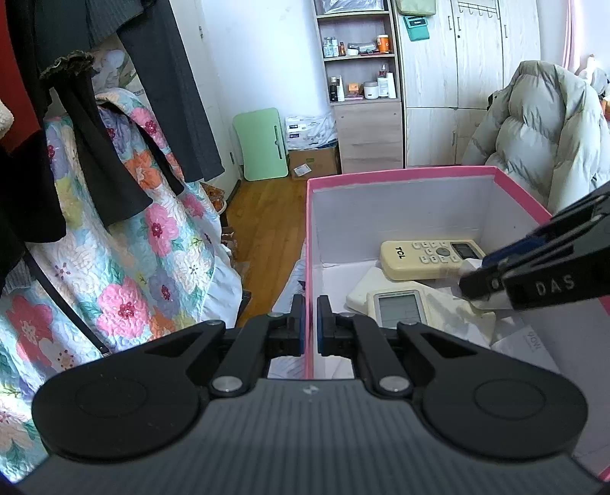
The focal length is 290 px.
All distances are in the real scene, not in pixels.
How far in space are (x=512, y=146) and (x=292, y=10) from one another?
5.572 feet

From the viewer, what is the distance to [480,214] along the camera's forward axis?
0.907 feet

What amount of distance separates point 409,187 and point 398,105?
1.649 meters

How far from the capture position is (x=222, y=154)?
6.606ft

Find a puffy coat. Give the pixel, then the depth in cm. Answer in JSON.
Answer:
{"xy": [541, 126], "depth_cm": 64.9}

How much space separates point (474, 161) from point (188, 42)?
185.6 centimetres

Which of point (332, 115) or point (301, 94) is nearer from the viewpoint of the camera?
point (332, 115)

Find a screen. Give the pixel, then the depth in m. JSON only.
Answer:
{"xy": [398, 306], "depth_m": 0.221}

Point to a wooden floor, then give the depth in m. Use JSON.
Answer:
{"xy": [266, 228], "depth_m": 1.730}

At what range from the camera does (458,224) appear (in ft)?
0.941

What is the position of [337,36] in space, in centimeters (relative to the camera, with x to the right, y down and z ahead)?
(20.0, -137.8, 161.7)

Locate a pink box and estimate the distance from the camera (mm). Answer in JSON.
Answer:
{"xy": [400, 176], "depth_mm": 257}

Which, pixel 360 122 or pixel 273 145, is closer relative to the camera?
pixel 360 122

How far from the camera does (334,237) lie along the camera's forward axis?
298mm

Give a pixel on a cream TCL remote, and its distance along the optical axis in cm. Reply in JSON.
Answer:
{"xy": [431, 255], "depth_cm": 27.2}

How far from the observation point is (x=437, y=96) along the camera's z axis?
5.036 feet

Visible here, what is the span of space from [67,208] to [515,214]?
2.282ft

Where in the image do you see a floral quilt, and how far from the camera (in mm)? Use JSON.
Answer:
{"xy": [133, 243], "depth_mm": 696}

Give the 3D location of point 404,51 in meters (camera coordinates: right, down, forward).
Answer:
(0.583, -1.121, 1.404)

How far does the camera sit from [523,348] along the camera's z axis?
6.55 inches

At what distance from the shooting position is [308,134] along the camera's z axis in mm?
1958

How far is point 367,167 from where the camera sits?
1929mm

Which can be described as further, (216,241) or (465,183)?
(216,241)
